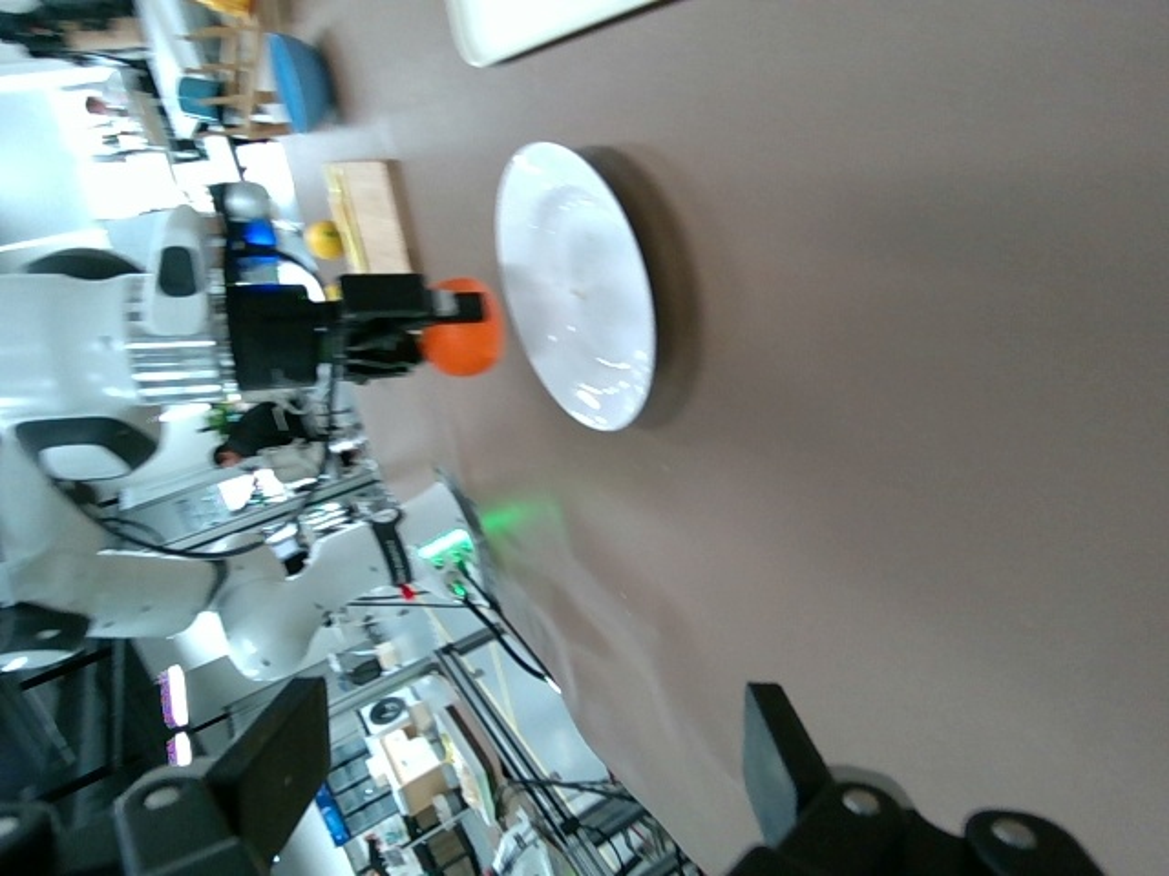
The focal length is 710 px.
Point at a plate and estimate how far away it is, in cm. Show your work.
Position in the image: (578, 285)
Opposite edges: (544, 142), (609, 431)
Size in pixels = √((609 − 544)² + (431 − 142)²) = 296 px
Physical size ≈ 22.1 cm
Depth = focal length × physical size / size in pixels = 710 × 22.1 / 296 = 53.0 cm
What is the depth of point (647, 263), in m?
0.502
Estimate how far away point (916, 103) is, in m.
0.298
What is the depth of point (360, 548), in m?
1.114
